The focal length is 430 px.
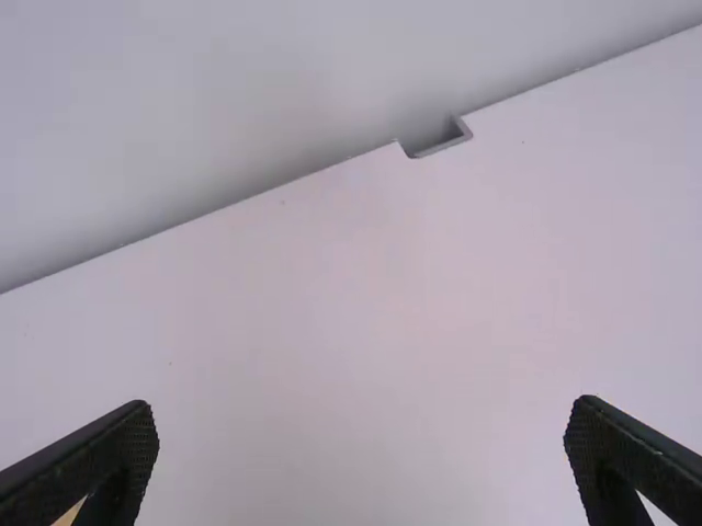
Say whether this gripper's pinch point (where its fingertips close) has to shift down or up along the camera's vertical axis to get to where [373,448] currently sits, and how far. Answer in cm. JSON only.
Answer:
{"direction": "down", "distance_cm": 8.5}

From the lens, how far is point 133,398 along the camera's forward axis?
321mm

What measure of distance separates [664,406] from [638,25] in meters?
0.392

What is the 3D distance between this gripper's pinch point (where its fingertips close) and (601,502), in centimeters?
4.9

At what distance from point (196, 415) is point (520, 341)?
0.778 ft

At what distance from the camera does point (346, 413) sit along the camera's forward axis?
0.963ft

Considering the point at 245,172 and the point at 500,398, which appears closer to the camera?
the point at 500,398

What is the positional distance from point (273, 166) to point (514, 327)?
266 millimetres

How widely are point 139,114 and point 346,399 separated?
26.9cm

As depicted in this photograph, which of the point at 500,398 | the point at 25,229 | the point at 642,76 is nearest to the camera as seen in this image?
the point at 500,398

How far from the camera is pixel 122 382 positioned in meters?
0.328

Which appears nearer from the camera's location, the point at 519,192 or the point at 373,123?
the point at 519,192

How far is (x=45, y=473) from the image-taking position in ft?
0.207

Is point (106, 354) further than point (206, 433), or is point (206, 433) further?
point (106, 354)

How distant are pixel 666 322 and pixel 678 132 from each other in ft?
0.624

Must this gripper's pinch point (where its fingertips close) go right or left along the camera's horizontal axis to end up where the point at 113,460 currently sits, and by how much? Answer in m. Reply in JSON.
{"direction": "left", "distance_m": 0.046}

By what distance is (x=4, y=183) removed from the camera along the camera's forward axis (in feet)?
1.108

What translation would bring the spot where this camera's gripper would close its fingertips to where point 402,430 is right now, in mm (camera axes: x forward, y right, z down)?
(189, 27, 74)

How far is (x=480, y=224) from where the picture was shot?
0.355 meters

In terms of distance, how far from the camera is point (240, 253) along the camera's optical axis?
0.374 meters

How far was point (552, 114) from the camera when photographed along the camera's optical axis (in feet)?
1.331

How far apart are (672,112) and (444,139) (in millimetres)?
209

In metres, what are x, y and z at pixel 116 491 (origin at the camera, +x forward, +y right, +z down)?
(0.082, -0.047, 0.043)

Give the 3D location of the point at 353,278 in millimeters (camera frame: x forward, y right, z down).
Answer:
(346, -5, 9)

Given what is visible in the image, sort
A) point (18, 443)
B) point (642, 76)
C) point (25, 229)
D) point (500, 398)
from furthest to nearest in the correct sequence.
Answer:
point (642, 76) > point (25, 229) > point (18, 443) > point (500, 398)

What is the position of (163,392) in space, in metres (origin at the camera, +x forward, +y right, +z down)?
(0.319, -0.147, 0.094)

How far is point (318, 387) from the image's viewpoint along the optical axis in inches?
12.03
